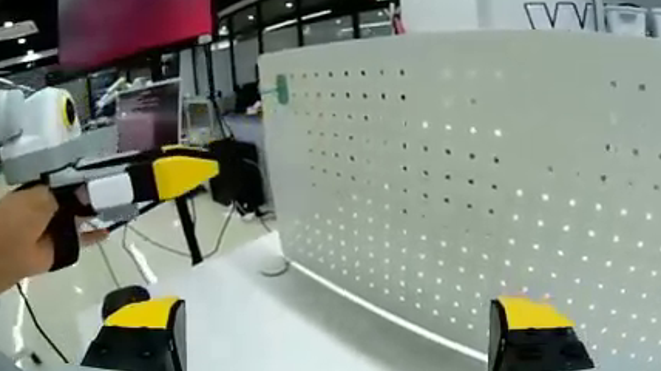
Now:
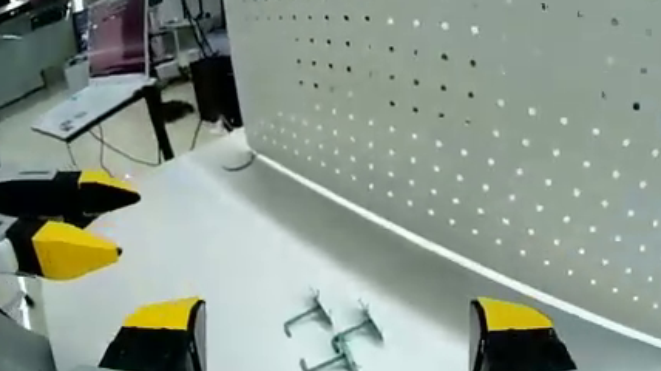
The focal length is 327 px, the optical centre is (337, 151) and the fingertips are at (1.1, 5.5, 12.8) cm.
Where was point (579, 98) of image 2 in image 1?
[579, 208]
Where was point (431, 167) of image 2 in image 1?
[456, 268]
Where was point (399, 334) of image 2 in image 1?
out of view
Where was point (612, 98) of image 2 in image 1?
[605, 206]
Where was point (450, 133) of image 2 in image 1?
[473, 243]
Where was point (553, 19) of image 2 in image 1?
[556, 145]
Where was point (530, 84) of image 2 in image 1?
[540, 203]
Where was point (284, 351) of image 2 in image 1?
out of view
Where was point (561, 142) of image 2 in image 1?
[564, 244]
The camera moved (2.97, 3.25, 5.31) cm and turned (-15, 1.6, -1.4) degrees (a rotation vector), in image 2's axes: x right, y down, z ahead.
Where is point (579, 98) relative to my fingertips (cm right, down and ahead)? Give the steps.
Same point in image 1: (579, 208)
Lens distortion: too large to triangulate
Depth by eye ≈ 17.5 cm
Right of the camera ≈ 16.5 cm
Down from the camera ≈ -3.6 cm
From the fingertips = (right, down, depth) - fingertips = (16.5, -3.6, 17.5) - (1.1, 5.5, 12.8) = (15.4, -9.1, 4.7) cm
Would closing now pinch that exact spot? no
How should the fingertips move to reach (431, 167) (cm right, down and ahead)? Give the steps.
Same point in image 1: (456, 268)
Lens distortion: too large to triangulate
Depth by eye ≈ 29.4 cm
Right of the camera ≈ 8.7 cm
Down from the camera ≈ 1.5 cm
From the fingertips = (right, down, depth) - fingertips = (8.7, 1.5, 29.4) - (1.1, 5.5, 12.8) = (7.6, -4.0, 16.6) cm
Would closing now pinch that exact spot? no
